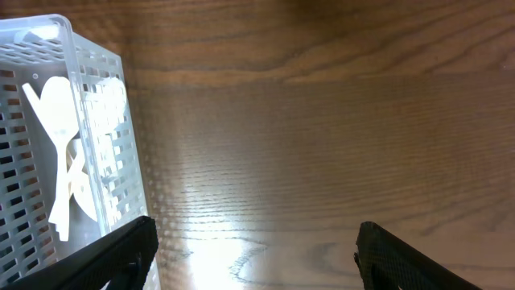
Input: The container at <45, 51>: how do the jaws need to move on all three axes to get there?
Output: 18.1 centimetres to the left / 5.1 centimetres up / 16.1 centimetres forward
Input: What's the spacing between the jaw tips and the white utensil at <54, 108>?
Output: 25.9 centimetres
